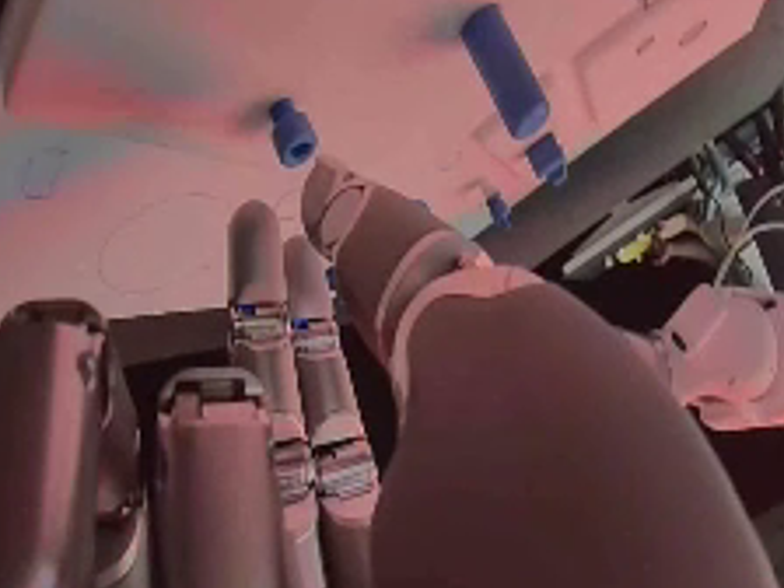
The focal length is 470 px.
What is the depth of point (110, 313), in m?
0.20
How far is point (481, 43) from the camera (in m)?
0.14
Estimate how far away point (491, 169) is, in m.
0.30
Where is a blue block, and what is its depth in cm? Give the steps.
Location: (505, 71)
Edges: (476, 15), (535, 133)
Size in the image = √((535 − 476)² + (133 − 15)²) = 132 px
Real size ≈ 3.9 cm
Depth = focal length × real size / size in the image = 470 × 3.9 / 132 = 13.9 cm
